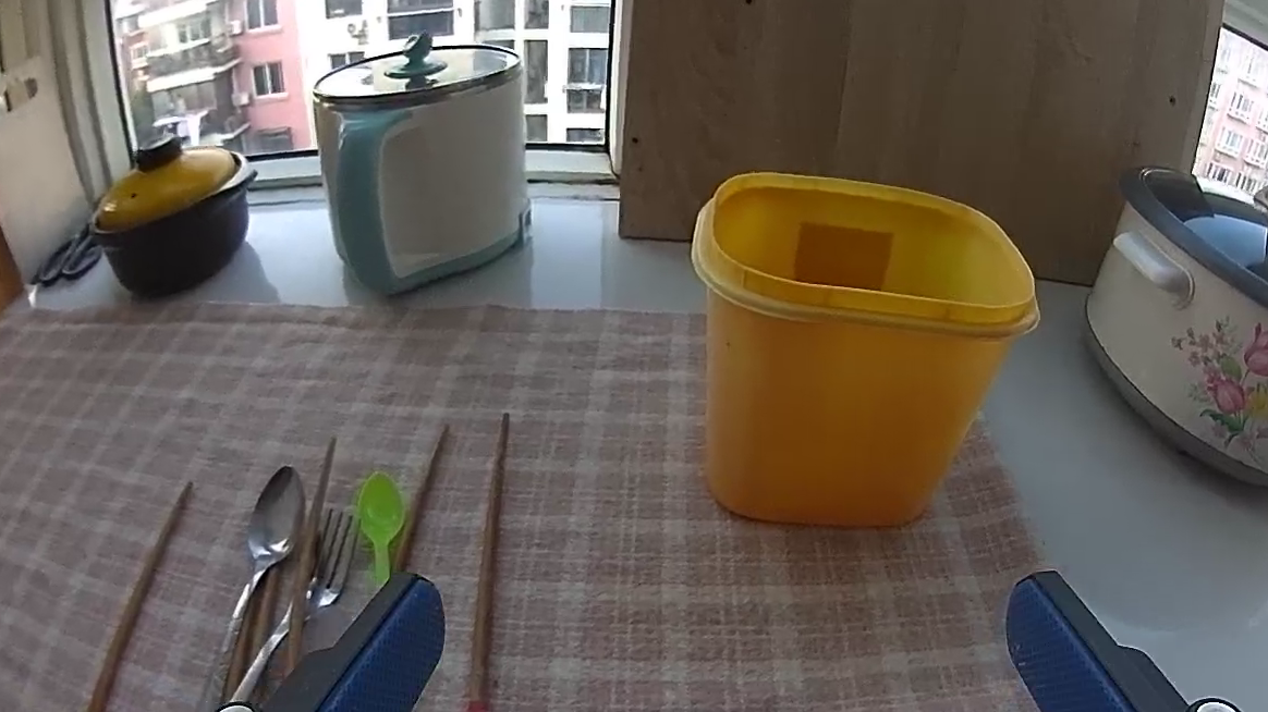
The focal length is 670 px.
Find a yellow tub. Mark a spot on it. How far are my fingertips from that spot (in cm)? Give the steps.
Where the fingertips would meet: pixel (733, 567), depth ≈ 12.9 cm
Yellow tub: pixel (863, 309), depth ≈ 23.8 cm
Forward = object depth - fingertip depth = 23.8 - 12.9 = 10.9 cm
Right of the fingertips ≈ 4.8 cm
Down from the fingertips ≈ -6.3 cm
Total distance = sqrt(forward^2 + right^2 + down^2) = sqrt(10.9^2 + 4.8^2 + (-6.3)^2) = 13.5 cm
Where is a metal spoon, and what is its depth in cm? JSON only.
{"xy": [277, 520], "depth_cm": 27.2}
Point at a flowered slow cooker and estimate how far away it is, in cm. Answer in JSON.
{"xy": [1251, 348], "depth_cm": 32.5}
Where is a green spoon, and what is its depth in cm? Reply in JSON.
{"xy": [379, 505], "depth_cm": 29.6}
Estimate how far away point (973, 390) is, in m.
0.272
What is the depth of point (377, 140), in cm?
36.4
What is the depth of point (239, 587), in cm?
25.3
